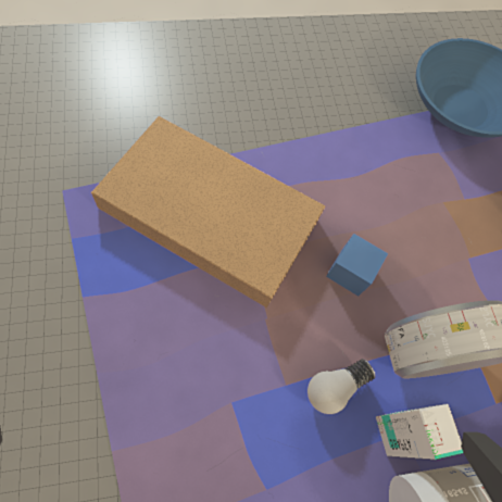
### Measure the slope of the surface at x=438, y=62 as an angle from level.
About 46 deg

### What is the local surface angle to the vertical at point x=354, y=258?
About 90 deg

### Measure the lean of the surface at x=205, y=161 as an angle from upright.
About 90 deg

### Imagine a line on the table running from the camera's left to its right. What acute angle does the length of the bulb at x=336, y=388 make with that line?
About 29 deg

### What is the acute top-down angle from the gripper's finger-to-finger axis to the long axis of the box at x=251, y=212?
About 30 deg

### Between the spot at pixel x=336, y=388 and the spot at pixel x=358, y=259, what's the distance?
About 98 mm

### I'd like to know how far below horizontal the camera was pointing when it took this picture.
About 66 deg

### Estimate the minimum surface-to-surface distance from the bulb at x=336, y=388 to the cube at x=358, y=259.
About 53 mm

